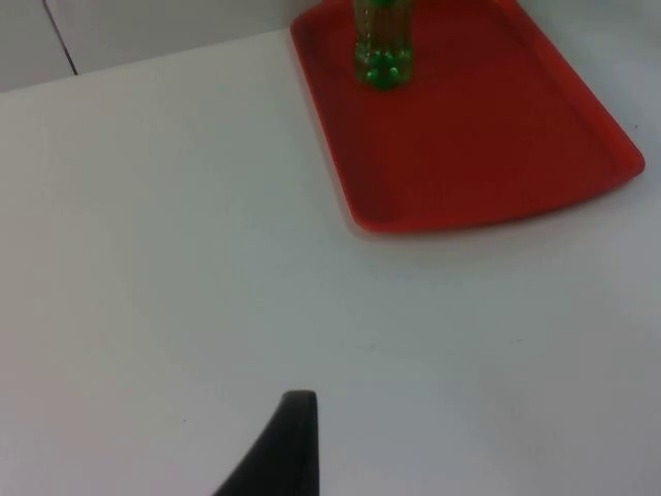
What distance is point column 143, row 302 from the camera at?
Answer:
0.500 m
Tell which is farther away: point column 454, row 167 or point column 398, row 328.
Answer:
point column 454, row 167
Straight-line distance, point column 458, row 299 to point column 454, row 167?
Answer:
0.145 m
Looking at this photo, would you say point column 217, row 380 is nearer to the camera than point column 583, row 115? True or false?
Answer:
true
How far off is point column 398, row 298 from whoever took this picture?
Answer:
0.487 m
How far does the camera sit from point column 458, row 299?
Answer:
0.482 m
